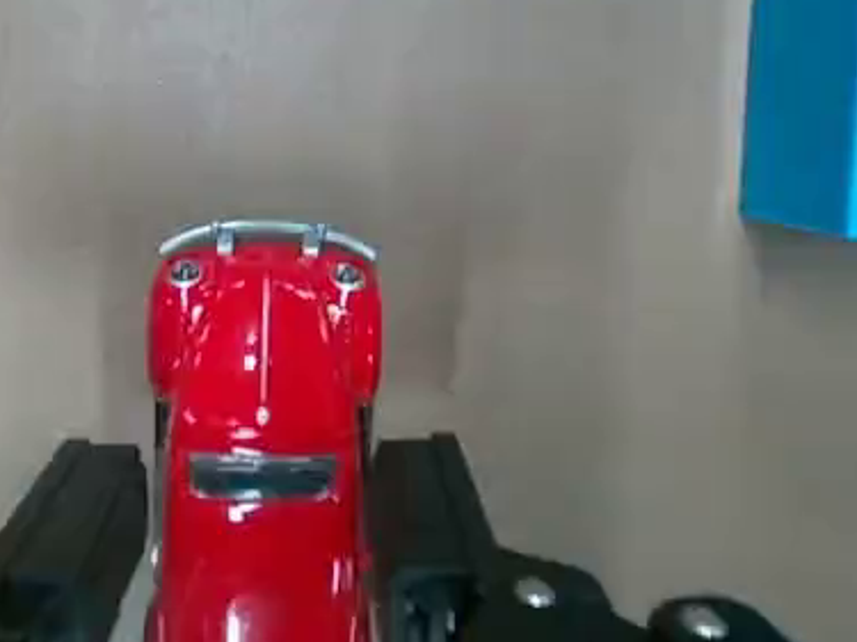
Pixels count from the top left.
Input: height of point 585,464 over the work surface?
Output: Point 585,464 is 0.0 cm above the work surface.
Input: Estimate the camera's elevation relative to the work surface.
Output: The camera is 18.6 cm above the work surface.
